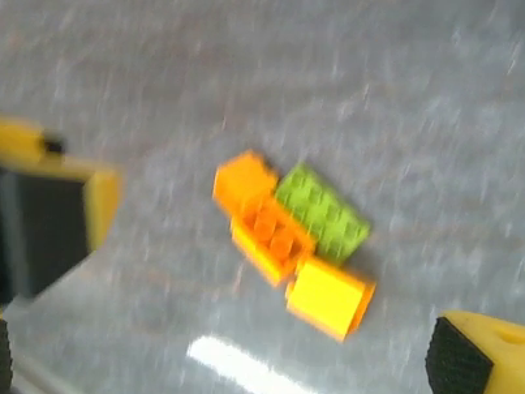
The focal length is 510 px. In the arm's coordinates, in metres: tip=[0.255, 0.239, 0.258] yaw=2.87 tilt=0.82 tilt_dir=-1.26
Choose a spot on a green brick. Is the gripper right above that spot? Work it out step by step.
Green brick: at (336, 227)
Where the gripper would land: (426, 273)
Gap right in the picture ≈ -0.050 m
Gap up in the picture ≈ 0.028 m
Picture right, in the arm's axes = (cos(yaw), sin(yaw)) = (cos(2.87), sin(2.87)) = (-0.963, 0.268)
Picture up, in the arm's axes = (-sin(yaw), cos(yaw)) = (-0.268, -0.963)
Move = gap right × picture right + gap up × picture up = -0.050 × (-0.963, 0.268) + 0.028 × (-0.268, -0.963) = (0.041, -0.040) m
Goal = tip + move = (0.255, 0.239) + (0.041, -0.040) = (0.296, 0.199) m
Length of the move = √(0.041² + (-0.040)²) = 0.057 m
Lined up (within 0.02 m)? 0.057 ≥ 0.02, so no
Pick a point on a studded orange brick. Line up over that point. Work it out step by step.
Studded orange brick: at (267, 234)
Where the gripper would land: (426, 273)
Gap right in the picture ≈ -0.091 m
Gap up in the picture ≈ 0.024 m
Picture right, in the arm's axes = (cos(yaw), sin(yaw)) = (cos(2.87), sin(2.87)) = (-0.963, 0.268)
Picture up, in the arm's axes = (-sin(yaw), cos(yaw)) = (-0.268, -0.963)
Move = gap right × picture right + gap up × picture up = -0.091 × (-0.963, 0.268) + 0.024 × (-0.268, -0.963) = (0.081, -0.048) m
Goal = tip + move = (0.255, 0.239) + (0.081, -0.048) = (0.336, 0.191) m
Length of the move = √(0.081² + (-0.048)²) = 0.094 m
Lined up already (within 0.02 m)? 0.094 ≥ 0.02, so no
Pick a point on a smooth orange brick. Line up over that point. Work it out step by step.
Smooth orange brick: at (328, 296)
Where the gripper would land: (426, 273)
Gap right in the picture ≈ -0.049 m
Gap up in the picture ≈ -0.013 m
Picture right, in the arm's axes = (cos(yaw), sin(yaw)) = (cos(2.87), sin(2.87)) = (-0.963, 0.268)
Picture up, in the arm's axes = (-sin(yaw), cos(yaw)) = (-0.268, -0.963)
Move = gap right × picture right + gap up × picture up = -0.049 × (-0.963, 0.268) + (-0.013) × (-0.268, -0.963) = (0.051, -0.001) m
Goal = tip + move = (0.255, 0.239) + (0.051, -0.001) = (0.306, 0.238) m
Length of the move = √(0.051² + (-0.001)²) = 0.051 m
Lined up already (within 0.02 m)? 0.051 ≥ 0.02, so no
